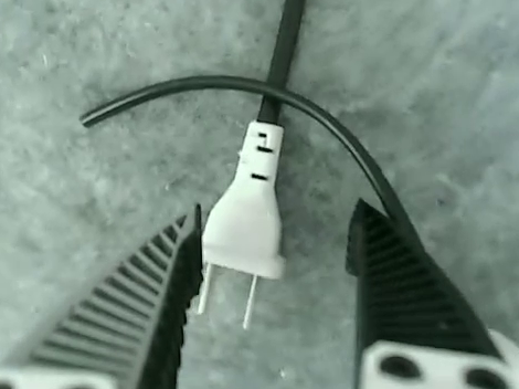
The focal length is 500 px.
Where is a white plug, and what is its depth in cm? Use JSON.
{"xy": [242, 230], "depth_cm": 12.8}
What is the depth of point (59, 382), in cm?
7.1
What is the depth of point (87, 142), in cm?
14.0
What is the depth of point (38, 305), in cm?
14.3
